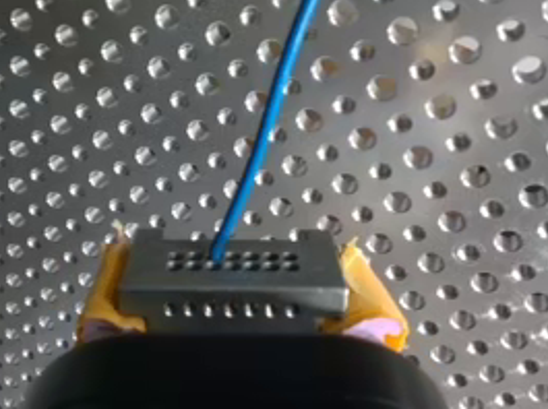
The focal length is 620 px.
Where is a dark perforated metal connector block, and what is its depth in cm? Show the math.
Pixel: (267, 292)
Edges: (123, 280), (344, 280)
Apparent span = 344 - 123 = 221 px
True span ≈ 4.1 cm
Depth = focal length * true span / apparent span = 620 * 4.1 / 221 = 11.5 cm
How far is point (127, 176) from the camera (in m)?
0.266
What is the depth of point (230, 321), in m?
0.115
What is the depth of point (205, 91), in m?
0.236
